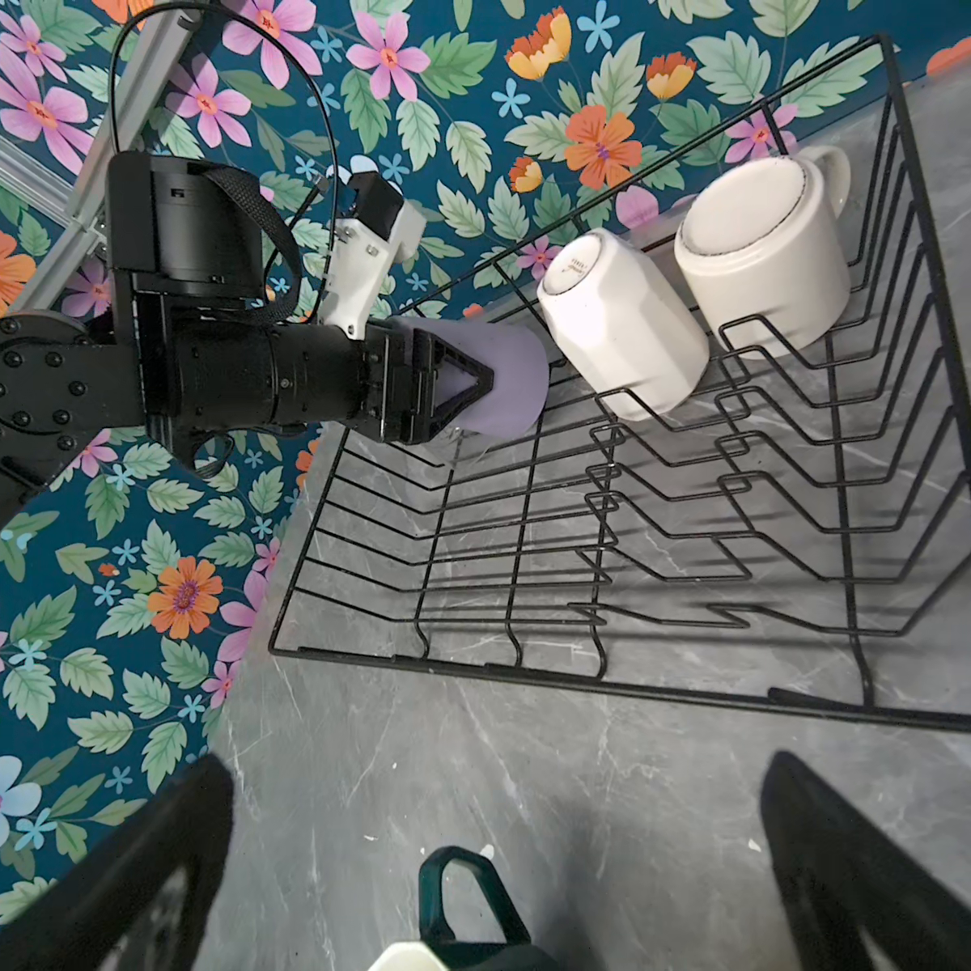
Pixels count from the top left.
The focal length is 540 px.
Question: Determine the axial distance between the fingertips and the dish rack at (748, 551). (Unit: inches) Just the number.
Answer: 8.6

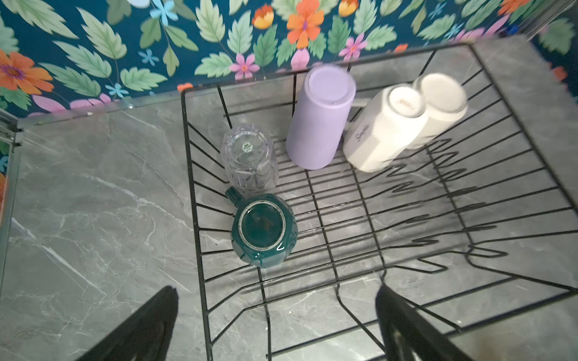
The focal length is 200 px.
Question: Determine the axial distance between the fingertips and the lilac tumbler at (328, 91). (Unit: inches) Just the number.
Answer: 7.1

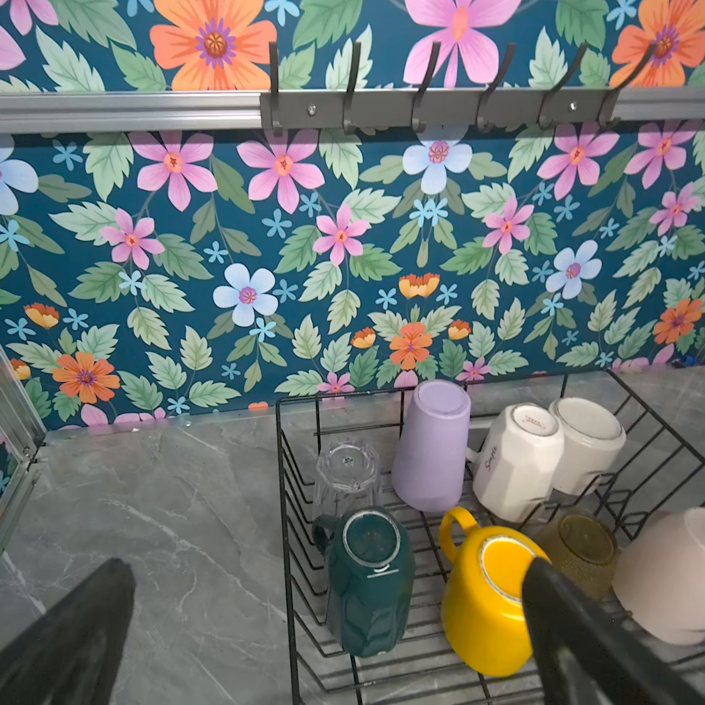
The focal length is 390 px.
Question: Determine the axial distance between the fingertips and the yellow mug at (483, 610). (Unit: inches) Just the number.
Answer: 5.0

